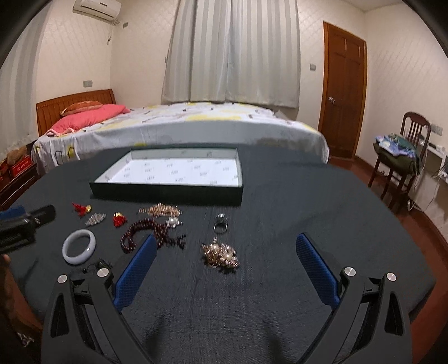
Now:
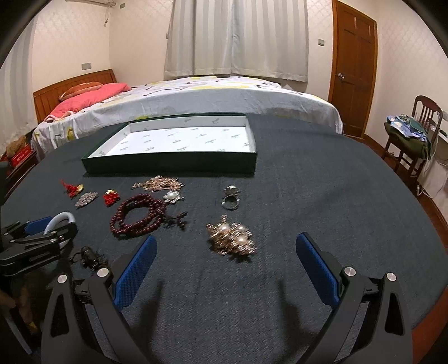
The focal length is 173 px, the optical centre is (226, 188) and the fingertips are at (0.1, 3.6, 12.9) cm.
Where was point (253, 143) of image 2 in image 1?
[241, 176]
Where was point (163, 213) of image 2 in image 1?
[166, 235]
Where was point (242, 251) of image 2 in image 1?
[228, 264]
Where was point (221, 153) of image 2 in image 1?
[213, 187]
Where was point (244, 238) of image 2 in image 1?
[230, 255]
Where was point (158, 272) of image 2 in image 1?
[161, 282]
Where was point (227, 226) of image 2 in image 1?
[217, 246]
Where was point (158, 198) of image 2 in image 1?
[161, 222]
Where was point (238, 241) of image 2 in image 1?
[225, 257]
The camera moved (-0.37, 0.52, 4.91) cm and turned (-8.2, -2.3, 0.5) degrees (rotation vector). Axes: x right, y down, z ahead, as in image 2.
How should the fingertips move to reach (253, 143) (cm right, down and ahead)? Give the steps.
Same point in image 1: (241, 176)
Lens distortion: small
Corrected for the turn = (241, 176) rotated by (8.2, 2.3, -0.5) degrees = (248, 150)
Parallax in y = 150 - 143 = 7 px, too small to triangulate
Depth by eye ~ 27.4 cm
Right of the camera ~ 4.5 cm
Down from the camera ~ -7.3 cm
Offset = (right, down, depth) - fingertips = (4.5, -7.3, 27.4) - (0.1, 3.6, 12.9) = (4.4, -10.9, 14.5) cm
Between the fingers? no
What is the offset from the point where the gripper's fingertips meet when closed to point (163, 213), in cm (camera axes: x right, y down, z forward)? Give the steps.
Same point in image 1: (166, 235)
Lens distortion: too large to triangulate
Depth by eye ~ 18.2 cm
Right of the camera ~ -7.0 cm
Down from the camera ~ 2.9 cm
Offset = (right, down, depth) - fingertips = (-7.0, 2.9, 18.2) - (0.1, 3.6, 12.9) = (-7.1, -0.7, 5.3) cm
Between the fingers? no
